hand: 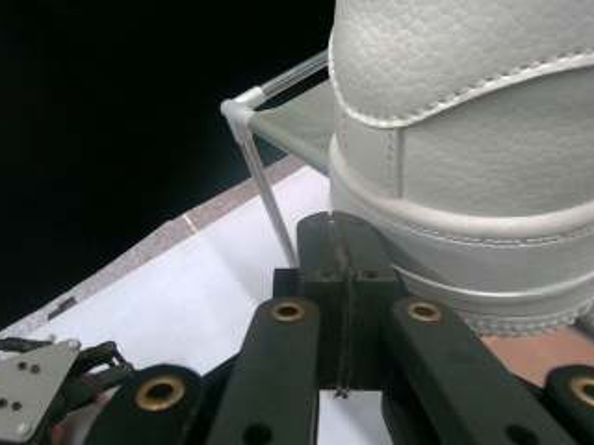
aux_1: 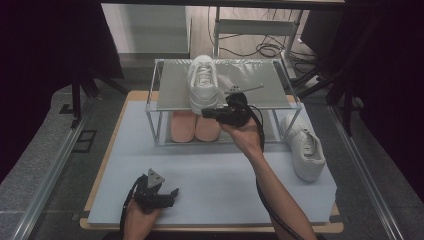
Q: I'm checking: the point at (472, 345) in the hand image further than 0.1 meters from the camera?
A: No.
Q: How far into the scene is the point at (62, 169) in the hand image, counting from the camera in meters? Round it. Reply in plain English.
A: Somewhere near 1.06 meters.
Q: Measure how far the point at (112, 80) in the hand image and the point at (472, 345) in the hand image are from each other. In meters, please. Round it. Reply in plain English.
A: Straight line: 1.17 meters.
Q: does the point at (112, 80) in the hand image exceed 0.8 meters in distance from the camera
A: Yes.
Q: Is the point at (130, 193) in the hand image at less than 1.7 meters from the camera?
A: Yes.
